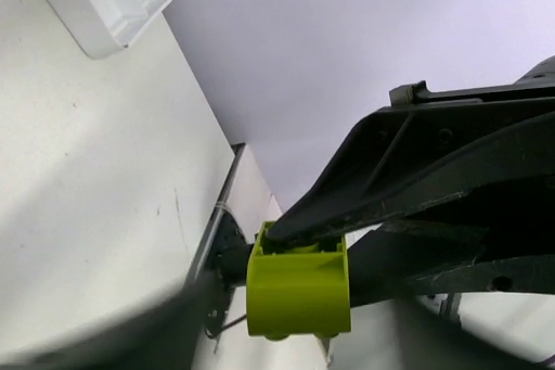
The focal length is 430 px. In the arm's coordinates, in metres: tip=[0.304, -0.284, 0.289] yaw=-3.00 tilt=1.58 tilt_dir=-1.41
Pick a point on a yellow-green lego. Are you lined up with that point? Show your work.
Yellow-green lego: at (298, 292)
Going straight down, the gripper lands at: (298, 279)
Gap right in the picture: about -0.005 m
Gap up in the picture: about -0.008 m
Picture right, in the arm's axes = (cos(yaw), sin(yaw)) = (cos(-3.00), sin(-3.00)) = (-0.990, -0.141)
Picture up, in the arm's axes = (-sin(yaw), cos(yaw)) = (0.141, -0.990)
Move = gap right * picture right + gap up * picture up = -0.005 * (-0.990, -0.141) + (-0.008) * (0.141, -0.990) = (0.004, 0.009) m
Goal = tip + move = (0.304, -0.284) + (0.004, 0.009) = (0.308, -0.275) m
Distance to move = sqrt(0.004^2 + 0.009^2) = 0.010 m
Lined up (within 0.02 m)? 0.010 < 0.02, so yes
